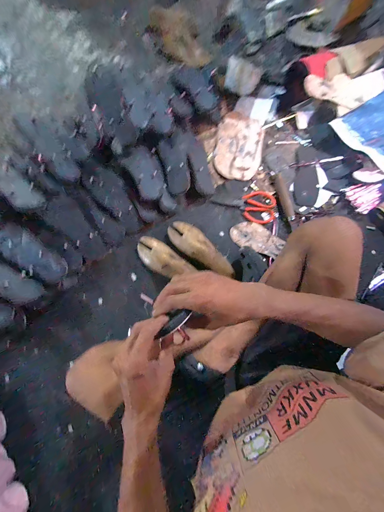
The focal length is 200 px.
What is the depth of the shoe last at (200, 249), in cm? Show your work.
Edges: (169, 226), (234, 276)
True size ~ 24.0 cm
Size in the image = sqrt((234 - 169)**2 + (276 - 226)**2) = 82 px
Distance from the camera = focal length * true size / size in the image = 200 * 24.0 / 82 = 58.5 cm
